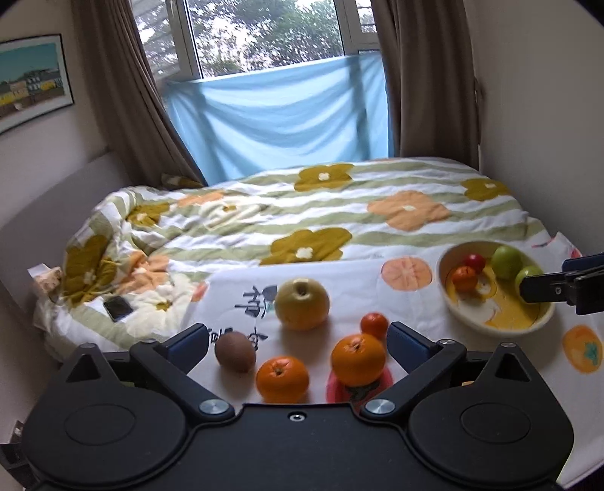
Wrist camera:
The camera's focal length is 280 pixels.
- Say the depth of the spot at (247, 71).
- 1.34 m
- Does the spot at (330, 171) sit beyond the 2 m mark from the camera? Yes or no?
- no
- What is the distance between the camera and the spot at (302, 90)?
- 1.39 m
- What distance separates the spot at (257, 75) from the camera?
- 1.35 m
- From the camera, how far is the spot at (294, 212)?
- 1.07 m
- Does the spot at (296, 323) lie farther from the camera than the spot at (140, 159)? Yes or no?
- no
- Measure the spot at (296, 323) to the spot at (257, 75), straight line.
- 1.54 m
